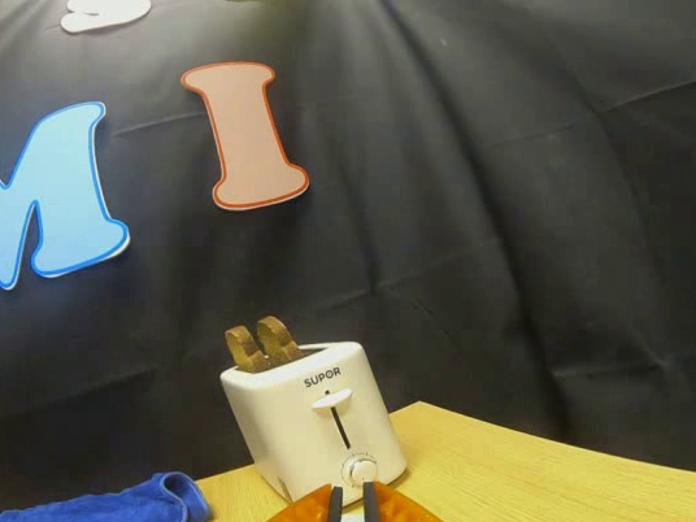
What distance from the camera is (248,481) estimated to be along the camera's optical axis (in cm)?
46.5

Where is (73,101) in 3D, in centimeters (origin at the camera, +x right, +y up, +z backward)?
(-46.7, 33.4, -55.6)

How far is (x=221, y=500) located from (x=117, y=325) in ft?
1.013

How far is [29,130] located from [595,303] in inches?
34.77

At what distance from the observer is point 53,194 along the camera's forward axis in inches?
20.02

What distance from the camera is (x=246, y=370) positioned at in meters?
0.431

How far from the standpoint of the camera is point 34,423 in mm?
426

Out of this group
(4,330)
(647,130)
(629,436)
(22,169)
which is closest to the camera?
(647,130)

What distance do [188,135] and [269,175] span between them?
0.527 feet

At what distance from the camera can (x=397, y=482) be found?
35.6 centimetres

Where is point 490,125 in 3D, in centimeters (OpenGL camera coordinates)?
(19.6, 21.9, -52.8)

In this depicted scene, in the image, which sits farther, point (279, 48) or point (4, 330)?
point (279, 48)

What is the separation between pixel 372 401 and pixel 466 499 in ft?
0.442

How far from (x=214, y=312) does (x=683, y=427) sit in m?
0.659

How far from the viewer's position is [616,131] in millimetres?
384

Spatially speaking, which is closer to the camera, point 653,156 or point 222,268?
point 653,156

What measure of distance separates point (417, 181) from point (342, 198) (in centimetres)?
14.1

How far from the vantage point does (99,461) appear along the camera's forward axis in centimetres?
45.6

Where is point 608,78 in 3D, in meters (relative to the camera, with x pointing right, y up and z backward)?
(0.303, 0.256, -0.374)

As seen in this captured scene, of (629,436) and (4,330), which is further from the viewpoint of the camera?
(4,330)

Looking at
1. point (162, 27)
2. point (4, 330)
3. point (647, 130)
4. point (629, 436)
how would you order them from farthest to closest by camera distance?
point (162, 27) > point (4, 330) > point (629, 436) > point (647, 130)

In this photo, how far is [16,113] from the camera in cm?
50.4

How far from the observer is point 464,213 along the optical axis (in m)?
0.591
